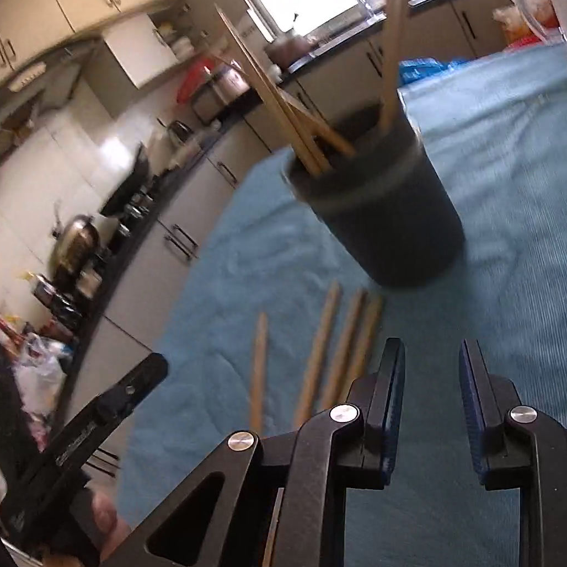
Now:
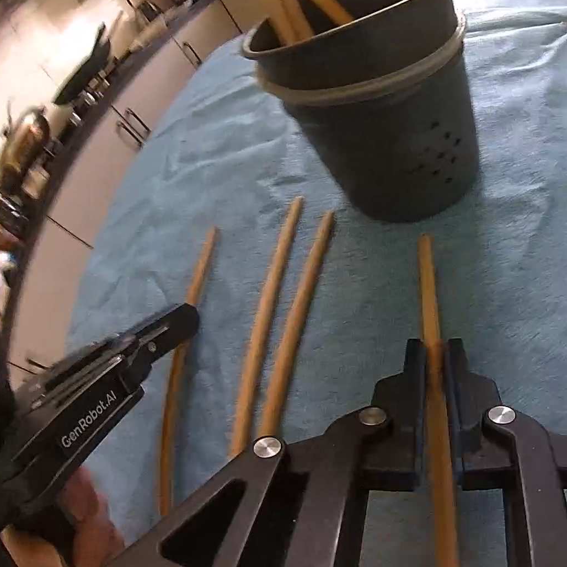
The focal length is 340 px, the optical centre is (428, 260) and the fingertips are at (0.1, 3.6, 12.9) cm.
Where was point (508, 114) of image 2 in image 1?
[483, 194]
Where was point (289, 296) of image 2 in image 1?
[334, 352]
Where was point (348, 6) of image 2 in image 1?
[350, 140]
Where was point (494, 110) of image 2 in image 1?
[473, 193]
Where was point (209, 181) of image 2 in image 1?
[265, 279]
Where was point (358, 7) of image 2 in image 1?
[357, 140]
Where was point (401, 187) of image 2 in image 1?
[404, 261]
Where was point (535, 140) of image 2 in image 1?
[504, 209]
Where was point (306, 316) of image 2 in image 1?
[347, 365]
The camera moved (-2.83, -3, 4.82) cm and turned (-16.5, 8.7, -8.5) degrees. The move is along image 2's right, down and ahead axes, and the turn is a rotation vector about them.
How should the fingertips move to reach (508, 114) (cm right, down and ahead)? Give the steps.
Same point in image 1: (483, 194)
Lens distortion: large, but it mostly cancels out here
Without the rotation = (483, 194) rotated by (16.5, -8.7, 8.5) degrees = (451, 92)
Shift in x = 451 − 508 = -57 px
Pixels from centre = 451 − 428 = 23 px
Depth = (focal length × move right − pixels from centre × move ahead) ÷ shift = (340 × (-2.83) − 23 × 4.82) ÷ (-57) = (-962.2 − 110.86) ÷ (-57) = -1073.06 ÷ (-57) = 18.8 cm
Right of the camera ≈ 4.8 cm
Down from the camera ≈ -8.8 cm
Offset = (right, down, depth) − fingertips = (4.8, -8.8, 18.8) − (0.1, 3.6, 12.9) = (4.7, -12.4, 5.9) cm
Would the fingertips close on that exact spot? no
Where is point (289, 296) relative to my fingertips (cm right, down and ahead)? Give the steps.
Same point in image 1: (334, 352)
Lens distortion: small
Without the rotation = (334, 352) rotated by (16.5, -8.7, 8.5) degrees = (273, 235)
Shift in y = 235 − 296 = -61 px
Pixels from centre = 235 − 260 = -25 px
Depth = (focal length × move down − pixels from centre × move ahead) ÷ shift = (340 × (-3) − (-25) × 4.82) ÷ (-61) = (-1020 − (-120.5)) ÷ (-61) = -899.5 ÷ (-61) = 14.7 cm
Right of the camera ≈ -6.4 cm
Down from the camera ≈ 1.6 cm
Offset = (right, down, depth) − fingertips = (-6.4, 1.6, 14.7) − (0.1, 3.6, 12.9) = (-6.5, -2.0, 1.8) cm
Would the fingertips close on that exact spot? no
